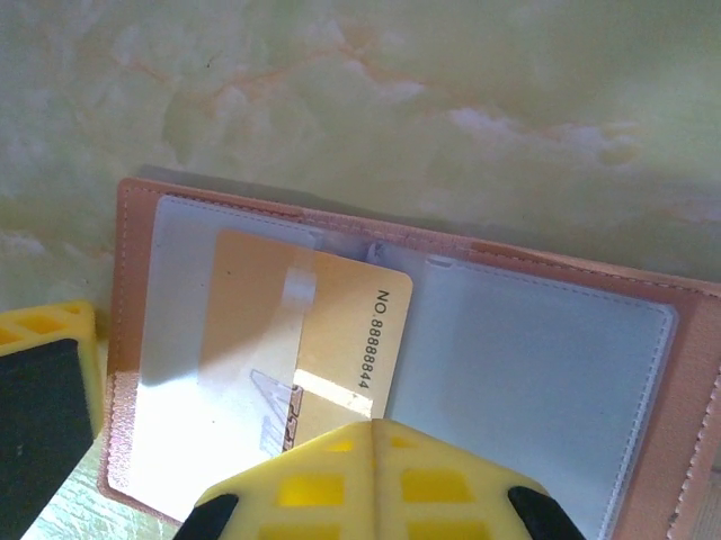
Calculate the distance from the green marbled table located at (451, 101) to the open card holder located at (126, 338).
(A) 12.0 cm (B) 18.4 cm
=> A
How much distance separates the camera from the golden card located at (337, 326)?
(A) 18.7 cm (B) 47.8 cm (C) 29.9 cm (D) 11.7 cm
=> D
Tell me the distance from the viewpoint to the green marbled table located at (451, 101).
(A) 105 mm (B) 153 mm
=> A
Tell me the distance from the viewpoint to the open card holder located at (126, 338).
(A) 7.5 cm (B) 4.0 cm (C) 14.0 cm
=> C
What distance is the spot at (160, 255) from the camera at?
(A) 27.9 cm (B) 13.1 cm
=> B
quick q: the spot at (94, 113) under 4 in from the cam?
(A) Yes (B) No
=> B
